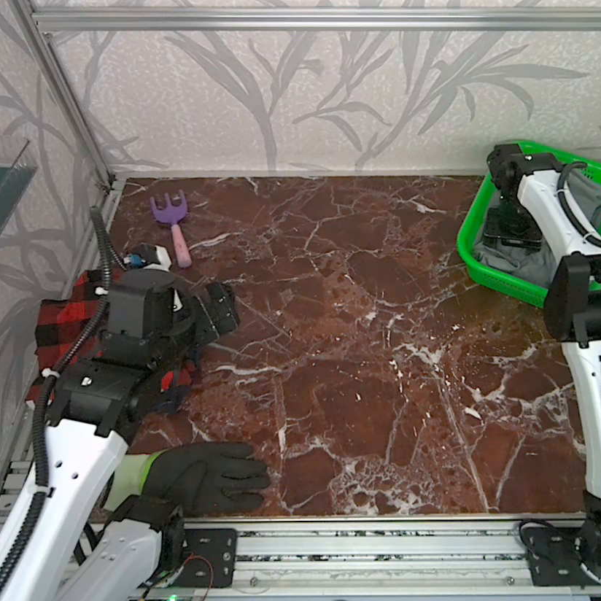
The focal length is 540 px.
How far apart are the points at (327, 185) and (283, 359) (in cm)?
44.2
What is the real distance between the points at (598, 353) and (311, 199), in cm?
68.4
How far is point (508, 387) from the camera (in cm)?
92.9
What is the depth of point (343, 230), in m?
1.15
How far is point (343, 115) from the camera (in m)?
1.17
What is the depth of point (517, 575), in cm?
74.5
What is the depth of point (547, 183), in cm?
81.7
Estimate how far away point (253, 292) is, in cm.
104.7
